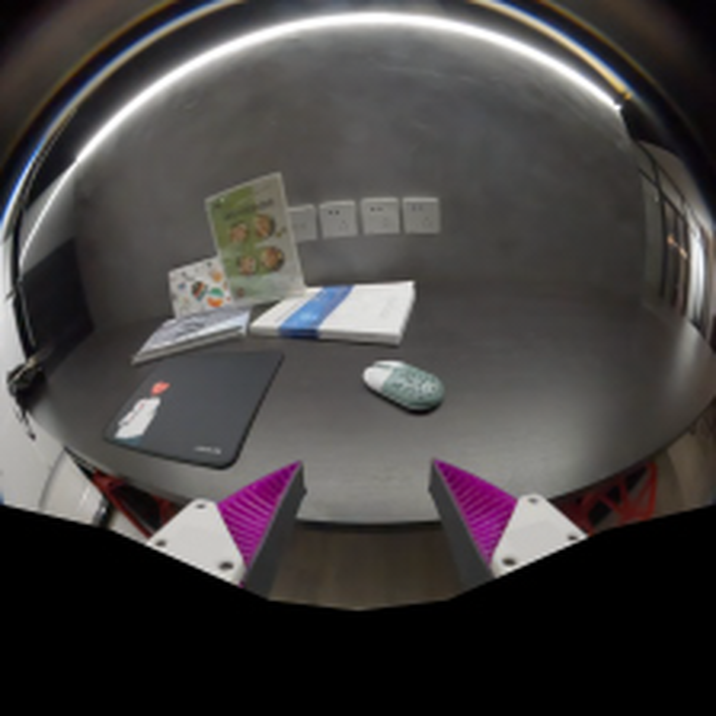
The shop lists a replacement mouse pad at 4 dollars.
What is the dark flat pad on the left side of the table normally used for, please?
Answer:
Moving a computer mouse on
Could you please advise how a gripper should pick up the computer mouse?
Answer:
Grip it gently by its sides, without pressing hard on the buttons.
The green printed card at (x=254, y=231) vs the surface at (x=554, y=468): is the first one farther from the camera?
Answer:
yep
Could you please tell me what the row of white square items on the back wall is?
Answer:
Wall power sockets
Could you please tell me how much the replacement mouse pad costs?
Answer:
4 dollars
